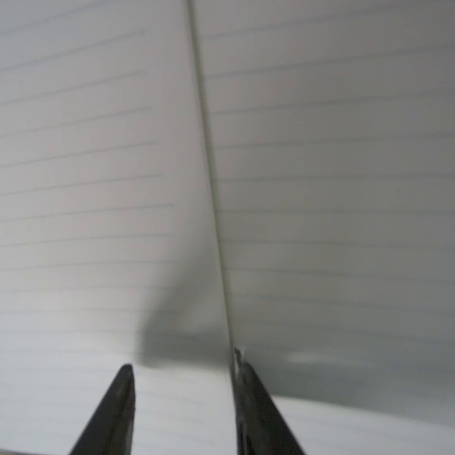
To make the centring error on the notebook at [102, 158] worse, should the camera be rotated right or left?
right
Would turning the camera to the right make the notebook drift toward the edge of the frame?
yes
